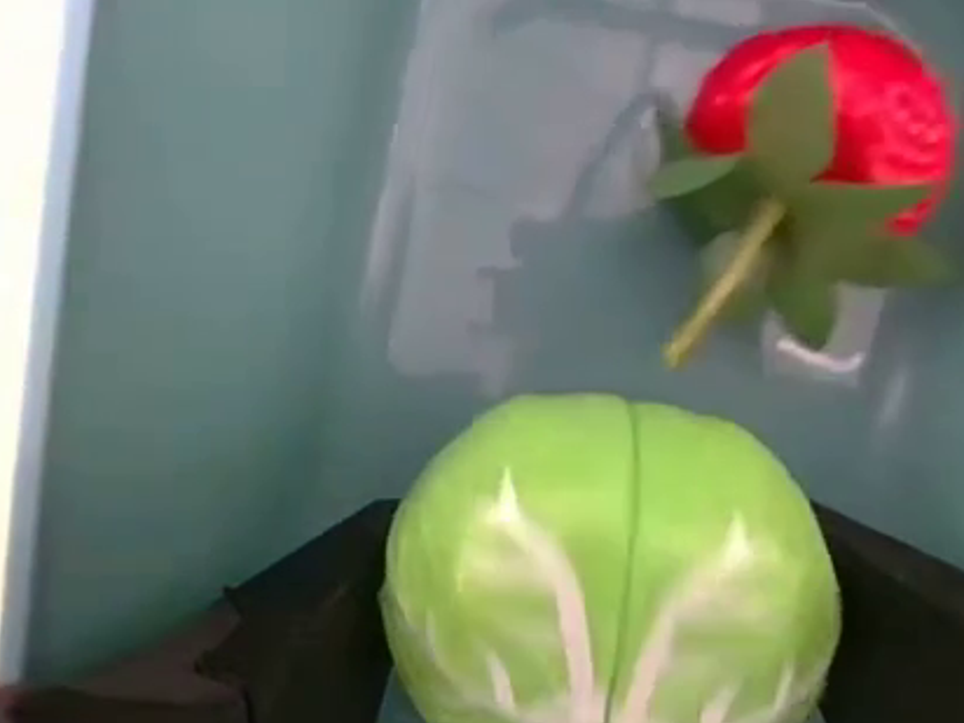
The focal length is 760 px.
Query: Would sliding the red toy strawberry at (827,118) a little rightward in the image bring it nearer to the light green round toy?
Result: no
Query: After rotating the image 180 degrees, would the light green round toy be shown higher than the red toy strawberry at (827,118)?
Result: yes
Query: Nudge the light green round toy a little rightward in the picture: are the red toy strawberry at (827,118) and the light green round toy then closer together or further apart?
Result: closer together
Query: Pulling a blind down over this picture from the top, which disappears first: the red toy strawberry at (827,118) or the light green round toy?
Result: the red toy strawberry
